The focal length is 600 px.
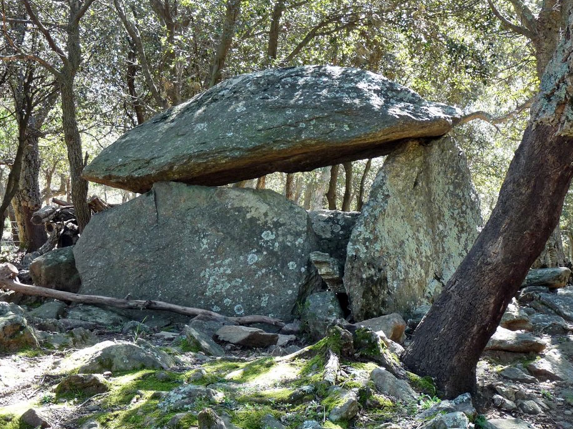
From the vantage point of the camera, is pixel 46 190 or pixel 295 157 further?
pixel 46 190

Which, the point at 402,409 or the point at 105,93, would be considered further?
the point at 105,93

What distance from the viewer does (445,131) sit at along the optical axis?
28.0ft

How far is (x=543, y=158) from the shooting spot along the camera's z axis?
439 centimetres

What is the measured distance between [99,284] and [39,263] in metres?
1.15

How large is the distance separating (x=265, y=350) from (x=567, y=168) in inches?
137

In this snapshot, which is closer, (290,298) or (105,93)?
(290,298)

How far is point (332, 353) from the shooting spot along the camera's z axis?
4453mm

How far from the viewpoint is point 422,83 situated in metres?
14.3

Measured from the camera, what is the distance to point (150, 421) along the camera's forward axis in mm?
3649

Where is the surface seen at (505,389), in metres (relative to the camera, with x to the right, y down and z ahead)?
(1.77, 1.41, 4.89)

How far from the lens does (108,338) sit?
21.5ft

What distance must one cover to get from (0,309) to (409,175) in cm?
545

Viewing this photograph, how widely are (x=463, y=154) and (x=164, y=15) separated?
7.53m

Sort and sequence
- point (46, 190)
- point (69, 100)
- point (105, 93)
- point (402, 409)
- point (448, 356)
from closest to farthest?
point (402, 409) < point (448, 356) < point (69, 100) < point (105, 93) < point (46, 190)

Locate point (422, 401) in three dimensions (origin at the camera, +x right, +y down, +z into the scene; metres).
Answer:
(0.91, 1.25, 4.05)

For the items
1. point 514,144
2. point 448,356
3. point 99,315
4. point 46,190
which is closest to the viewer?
point 448,356

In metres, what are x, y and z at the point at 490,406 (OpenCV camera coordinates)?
(1.55, 1.46, 4.60)

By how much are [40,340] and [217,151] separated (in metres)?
3.60

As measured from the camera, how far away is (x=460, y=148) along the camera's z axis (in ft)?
30.1

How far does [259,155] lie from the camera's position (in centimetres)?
830

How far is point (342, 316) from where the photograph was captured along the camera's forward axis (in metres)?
7.40

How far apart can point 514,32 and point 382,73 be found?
565 centimetres
